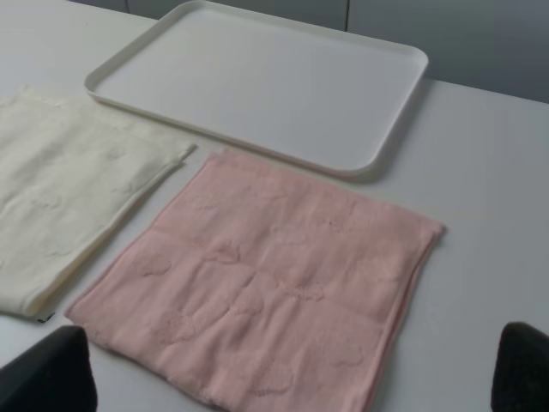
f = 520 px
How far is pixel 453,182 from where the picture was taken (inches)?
20.7
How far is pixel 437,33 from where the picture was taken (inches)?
28.7
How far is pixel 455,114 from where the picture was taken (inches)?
23.6
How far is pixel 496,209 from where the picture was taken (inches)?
19.8
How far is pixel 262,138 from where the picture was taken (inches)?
22.8
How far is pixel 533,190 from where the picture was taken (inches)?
20.4
